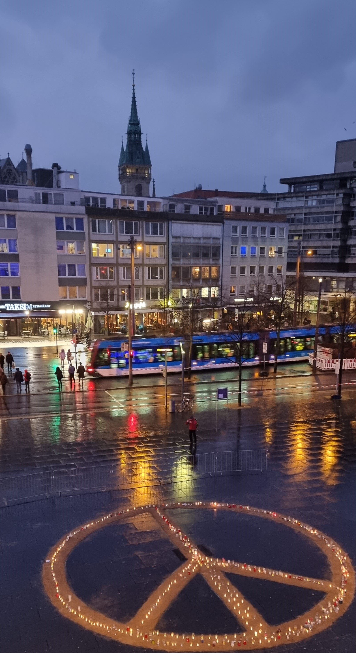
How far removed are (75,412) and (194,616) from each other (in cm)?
1667

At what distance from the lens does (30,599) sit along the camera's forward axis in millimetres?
10625

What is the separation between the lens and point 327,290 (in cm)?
7987

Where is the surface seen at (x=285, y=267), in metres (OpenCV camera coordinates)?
(15.43, -8.42, 67.12)

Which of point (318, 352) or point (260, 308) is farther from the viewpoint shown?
point (260, 308)

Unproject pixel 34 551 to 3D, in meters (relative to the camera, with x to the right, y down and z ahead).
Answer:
(-3.85, 6.05, 12.45)

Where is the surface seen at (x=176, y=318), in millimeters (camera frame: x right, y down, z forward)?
(-147, -961, 56198)

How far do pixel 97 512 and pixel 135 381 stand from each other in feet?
61.8

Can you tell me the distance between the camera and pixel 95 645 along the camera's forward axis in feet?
30.6

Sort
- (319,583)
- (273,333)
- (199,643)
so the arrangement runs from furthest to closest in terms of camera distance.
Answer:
(273,333)
(319,583)
(199,643)

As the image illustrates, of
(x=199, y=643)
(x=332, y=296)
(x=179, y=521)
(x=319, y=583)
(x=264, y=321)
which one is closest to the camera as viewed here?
(x=199, y=643)

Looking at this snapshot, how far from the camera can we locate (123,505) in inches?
595

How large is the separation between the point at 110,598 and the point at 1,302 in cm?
4226

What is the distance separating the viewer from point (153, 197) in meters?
58.8

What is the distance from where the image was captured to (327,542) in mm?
13139

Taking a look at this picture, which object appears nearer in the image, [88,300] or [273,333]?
[273,333]

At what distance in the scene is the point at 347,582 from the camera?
1140cm

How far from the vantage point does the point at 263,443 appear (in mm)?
20919

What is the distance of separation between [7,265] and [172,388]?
27012 millimetres

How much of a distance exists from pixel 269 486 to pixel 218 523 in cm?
323

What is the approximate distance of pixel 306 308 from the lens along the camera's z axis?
71.3 m

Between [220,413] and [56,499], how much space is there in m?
11.9

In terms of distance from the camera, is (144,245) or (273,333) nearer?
(273,333)
